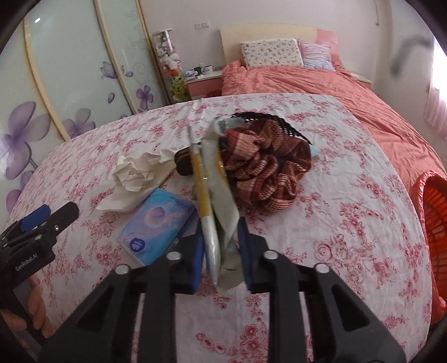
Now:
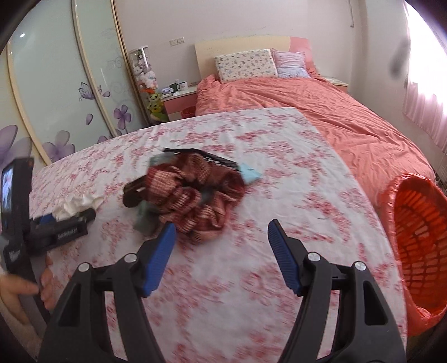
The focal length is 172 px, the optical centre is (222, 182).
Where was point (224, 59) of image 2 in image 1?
[250, 45]
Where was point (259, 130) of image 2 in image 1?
[306, 112]
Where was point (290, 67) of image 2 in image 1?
[316, 59]
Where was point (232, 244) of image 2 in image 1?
[301, 215]
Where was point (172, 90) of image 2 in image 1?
[197, 73]
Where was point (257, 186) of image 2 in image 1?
[316, 162]
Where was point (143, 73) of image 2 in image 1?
[167, 54]
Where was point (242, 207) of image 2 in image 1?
[306, 180]
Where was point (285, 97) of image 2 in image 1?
[312, 87]
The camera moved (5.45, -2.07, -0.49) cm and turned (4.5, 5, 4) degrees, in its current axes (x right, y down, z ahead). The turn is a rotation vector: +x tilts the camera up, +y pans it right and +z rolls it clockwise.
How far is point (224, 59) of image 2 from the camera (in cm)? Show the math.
Same point in image 1: (250, 45)
Lens distortion: too large to triangulate
Depth ≈ 154.8 cm
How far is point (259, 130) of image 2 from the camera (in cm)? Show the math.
Same point in image 1: (306, 112)
Lens distortion: too large to triangulate
Depth ≈ 29.4 cm
